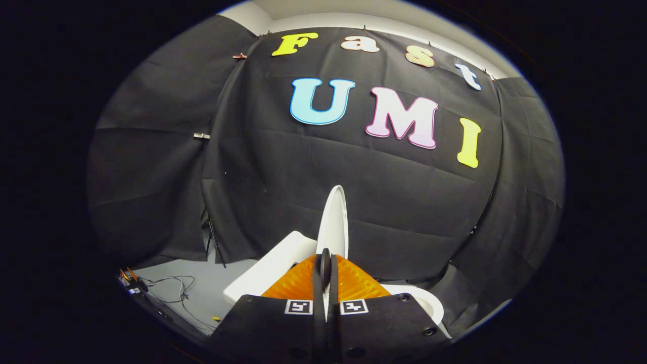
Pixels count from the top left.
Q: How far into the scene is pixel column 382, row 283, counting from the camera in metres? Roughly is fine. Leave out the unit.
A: 0.83
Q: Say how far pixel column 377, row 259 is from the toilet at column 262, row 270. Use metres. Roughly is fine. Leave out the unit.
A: 0.66
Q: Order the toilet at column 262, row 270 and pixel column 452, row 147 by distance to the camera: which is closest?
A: toilet at column 262, row 270
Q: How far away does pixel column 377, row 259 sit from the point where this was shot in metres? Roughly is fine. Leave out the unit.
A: 0.76
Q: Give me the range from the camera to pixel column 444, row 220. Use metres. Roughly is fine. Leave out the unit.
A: 0.68
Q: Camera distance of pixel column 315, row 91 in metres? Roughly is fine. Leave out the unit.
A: 0.69
